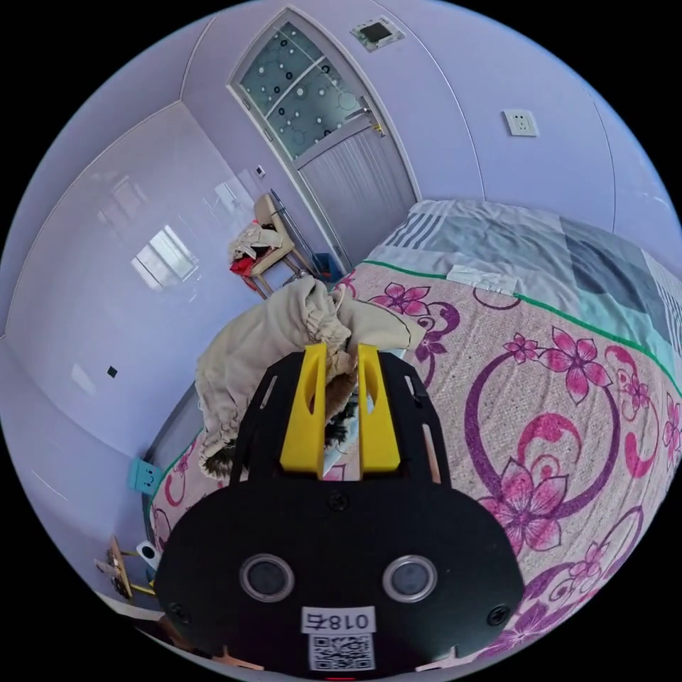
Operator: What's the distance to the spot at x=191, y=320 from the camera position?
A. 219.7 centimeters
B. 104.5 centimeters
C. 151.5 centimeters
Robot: C
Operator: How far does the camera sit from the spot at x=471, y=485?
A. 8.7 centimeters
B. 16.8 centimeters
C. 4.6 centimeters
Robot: B
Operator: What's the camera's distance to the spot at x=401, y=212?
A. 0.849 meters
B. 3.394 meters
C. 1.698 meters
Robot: A
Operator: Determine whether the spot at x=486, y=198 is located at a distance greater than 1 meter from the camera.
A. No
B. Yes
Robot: A
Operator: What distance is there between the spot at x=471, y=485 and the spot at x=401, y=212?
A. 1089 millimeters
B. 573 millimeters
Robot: A
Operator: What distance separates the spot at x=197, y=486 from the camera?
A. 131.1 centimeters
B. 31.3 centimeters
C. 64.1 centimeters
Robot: B
